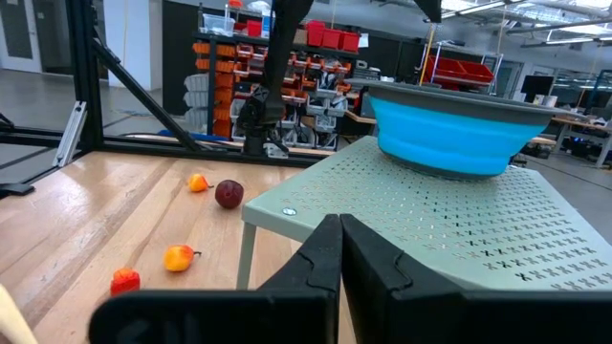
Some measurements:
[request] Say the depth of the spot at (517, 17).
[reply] 462.8 centimeters
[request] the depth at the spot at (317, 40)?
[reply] 218.9 centimeters
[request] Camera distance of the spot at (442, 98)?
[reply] 26.0 centimeters
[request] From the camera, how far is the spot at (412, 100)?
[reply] 27.7 centimeters
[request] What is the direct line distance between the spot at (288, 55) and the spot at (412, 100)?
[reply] 46.6 centimeters
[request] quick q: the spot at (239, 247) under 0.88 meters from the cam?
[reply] yes
